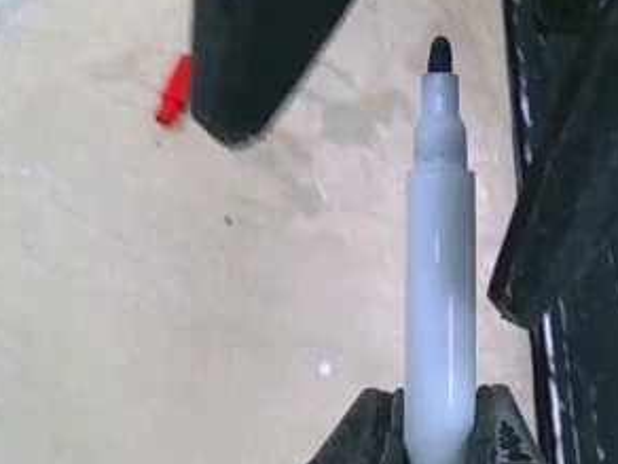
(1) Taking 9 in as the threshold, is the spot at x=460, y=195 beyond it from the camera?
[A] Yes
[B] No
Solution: [B] No
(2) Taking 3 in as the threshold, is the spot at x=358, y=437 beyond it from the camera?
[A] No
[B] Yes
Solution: [B] Yes
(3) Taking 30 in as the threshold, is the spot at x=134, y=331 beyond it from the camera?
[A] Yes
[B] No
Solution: [B] No
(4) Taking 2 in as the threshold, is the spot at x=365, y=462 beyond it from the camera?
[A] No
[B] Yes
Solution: [B] Yes
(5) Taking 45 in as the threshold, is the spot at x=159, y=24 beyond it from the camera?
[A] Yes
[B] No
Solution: [B] No
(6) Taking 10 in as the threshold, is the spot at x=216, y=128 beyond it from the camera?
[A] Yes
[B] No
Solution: [B] No
